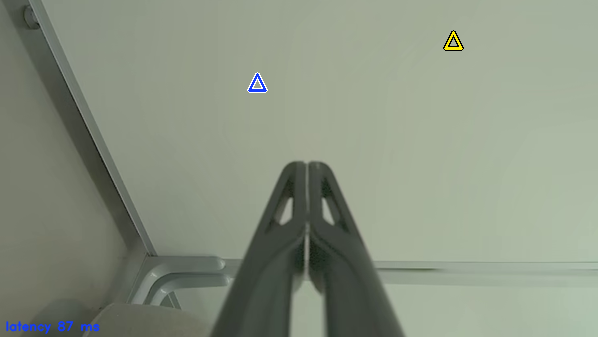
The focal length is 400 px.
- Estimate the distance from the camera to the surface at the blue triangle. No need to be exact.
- 0.61 meters.
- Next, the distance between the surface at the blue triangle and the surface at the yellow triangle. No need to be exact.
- 0.30 meters.
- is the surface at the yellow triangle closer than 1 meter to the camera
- Yes.
